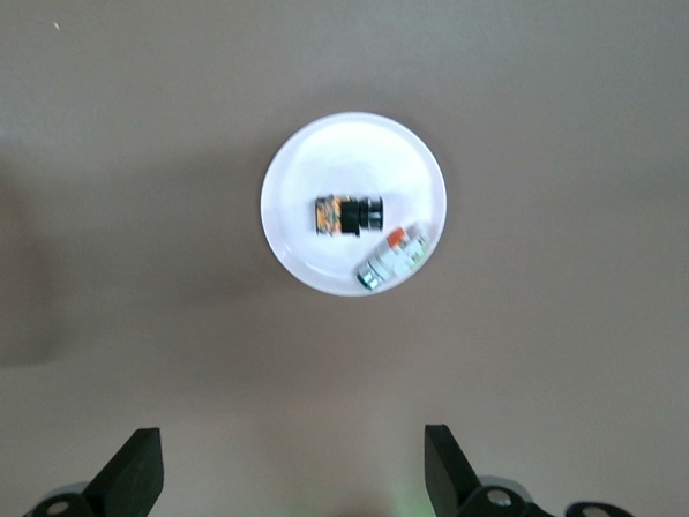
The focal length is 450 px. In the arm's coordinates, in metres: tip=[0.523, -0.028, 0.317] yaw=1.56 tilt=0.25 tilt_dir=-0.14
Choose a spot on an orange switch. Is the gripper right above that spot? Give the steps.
Orange switch: at (345, 212)
Going straight down, the gripper lands at: (317, 224)
Gap right in the picture: about 0.027 m
Gap up in the picture: about 0.010 m
Picture right, in the arm's axes = (cos(yaw), sin(yaw)) = (cos(1.56), sin(1.56)) = (0.011, 1.000)
Picture up, in the arm's axes = (-sin(yaw), cos(yaw)) = (-1.000, 0.011)
Move = gap right * picture right + gap up * picture up = 0.027 * (0.011, 1.000) + 0.010 * (-1.000, 0.011) = (-0.010, 0.027) m
Goal = tip + move = (0.523, -0.028) + (-0.010, 0.027) = (0.513, -0.001) m
Length of the move = sqrt((-0.010)^2 + 0.027^2) = 0.029 m
Lined up (within 0.02 m)? 0.029 >= 0.02, so no
